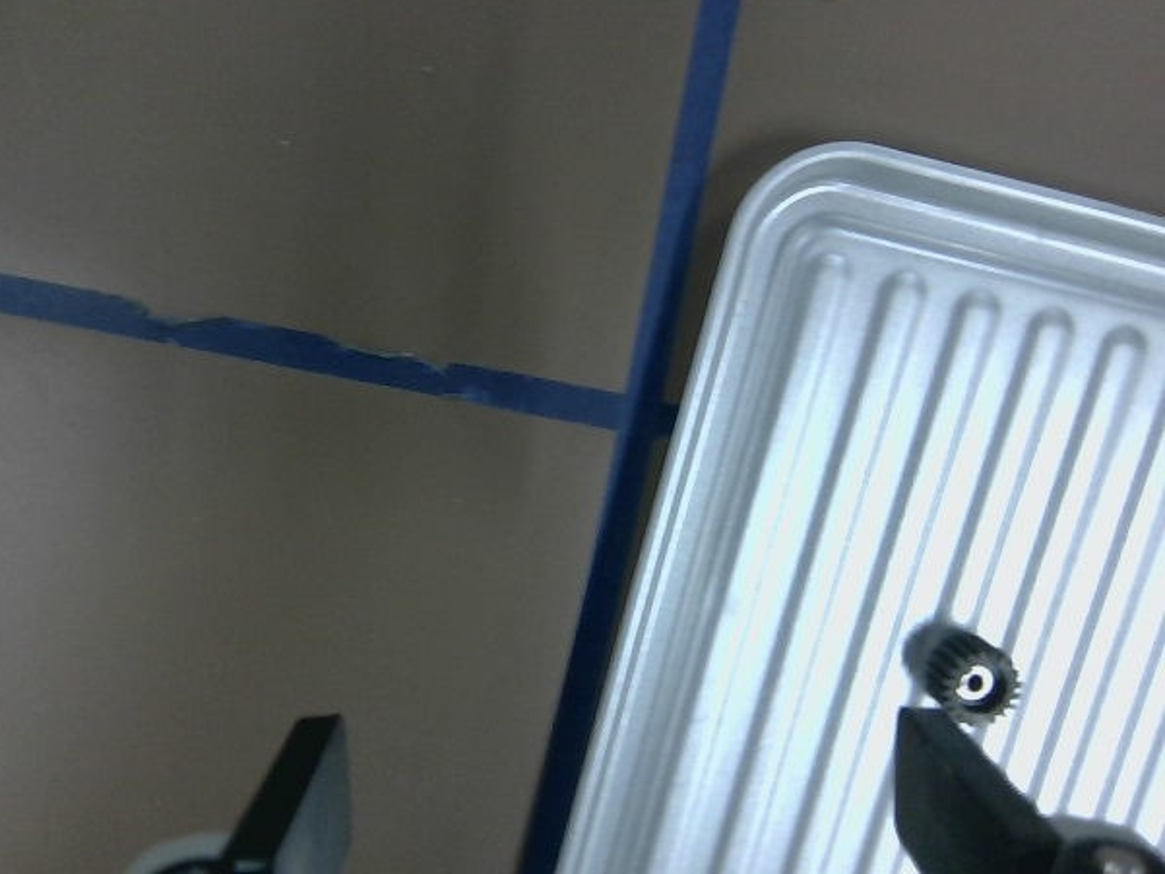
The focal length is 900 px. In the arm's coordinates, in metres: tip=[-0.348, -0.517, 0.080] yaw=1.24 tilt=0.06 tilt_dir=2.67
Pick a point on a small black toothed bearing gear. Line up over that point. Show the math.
Small black toothed bearing gear: pixel (964, 671)
Going straight down, the gripper lands at: (591, 607)
Error right in the image ≈ 0.095 m
Error up in the image ≈ -0.016 m
Image right, in the arm's axes = (cos(yaw), sin(yaw)) = (cos(1.24), sin(1.24)) = (0.325, 0.946)
Image up, in the arm's axes = (-sin(yaw), cos(yaw)) = (-0.946, 0.325)
Move = error right × image right + error up × image up = 0.095 × (0.325, 0.946) + (-0.016) × (-0.946, 0.325) = (0.046, 0.085) m
Target = tip + move = (-0.348, -0.517) + (0.046, 0.085) = (-0.302, -0.432) m
Length of the move = √(0.046² + 0.085²) = 0.097 m
Lined up before the move (within 0.02 m)? 0.097 ≥ 0.02, so no
